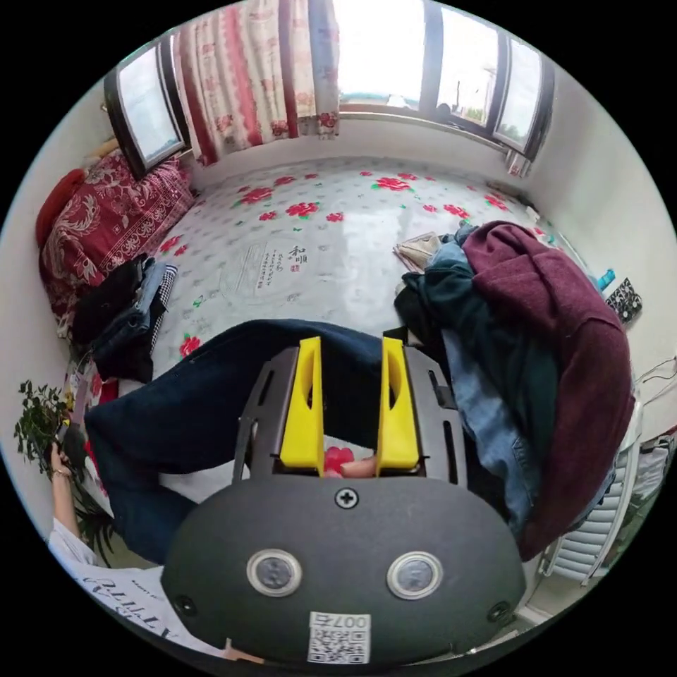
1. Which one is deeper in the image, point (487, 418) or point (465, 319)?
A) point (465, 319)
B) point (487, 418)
A) point (465, 319)
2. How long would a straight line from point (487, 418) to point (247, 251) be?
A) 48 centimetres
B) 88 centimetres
B) 88 centimetres
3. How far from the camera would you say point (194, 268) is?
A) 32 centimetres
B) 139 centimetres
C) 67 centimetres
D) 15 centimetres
C) 67 centimetres
